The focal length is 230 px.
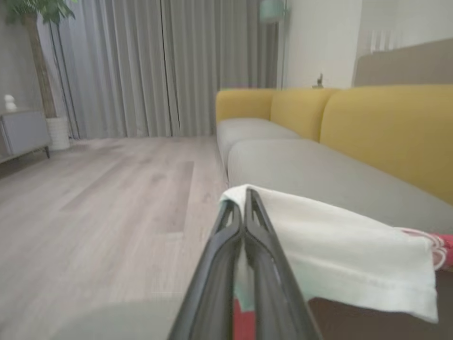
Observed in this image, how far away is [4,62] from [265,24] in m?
2.935

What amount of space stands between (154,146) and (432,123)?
2620 millimetres

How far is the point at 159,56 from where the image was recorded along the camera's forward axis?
10.262 feet

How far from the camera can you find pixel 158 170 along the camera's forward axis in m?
1.954

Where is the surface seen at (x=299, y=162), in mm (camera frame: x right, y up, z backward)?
(292, 31, -904)

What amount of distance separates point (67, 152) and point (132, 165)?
0.994 metres

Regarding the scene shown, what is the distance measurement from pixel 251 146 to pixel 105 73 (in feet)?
9.156

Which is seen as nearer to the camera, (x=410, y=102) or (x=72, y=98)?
(x=410, y=102)

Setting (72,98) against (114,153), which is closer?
(114,153)

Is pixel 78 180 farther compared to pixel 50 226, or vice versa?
pixel 78 180

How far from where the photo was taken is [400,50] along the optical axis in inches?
46.21

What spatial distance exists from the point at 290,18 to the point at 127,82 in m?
2.210

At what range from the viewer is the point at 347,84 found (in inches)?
64.54

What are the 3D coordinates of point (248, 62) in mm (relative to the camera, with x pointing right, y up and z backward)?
(309, 1491, -3260)

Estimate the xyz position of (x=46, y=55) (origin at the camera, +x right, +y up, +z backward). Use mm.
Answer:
(-2173, 1384, -2891)

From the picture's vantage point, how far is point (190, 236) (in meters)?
1.053

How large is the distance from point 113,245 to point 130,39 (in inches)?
115.44

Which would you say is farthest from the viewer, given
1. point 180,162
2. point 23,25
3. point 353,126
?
point 23,25

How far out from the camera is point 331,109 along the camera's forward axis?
134.3 centimetres

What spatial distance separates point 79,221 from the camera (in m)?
1.204

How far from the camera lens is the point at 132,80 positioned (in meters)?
3.178

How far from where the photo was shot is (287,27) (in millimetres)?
2847

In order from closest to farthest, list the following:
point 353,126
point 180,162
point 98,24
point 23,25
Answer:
1. point 353,126
2. point 180,162
3. point 23,25
4. point 98,24
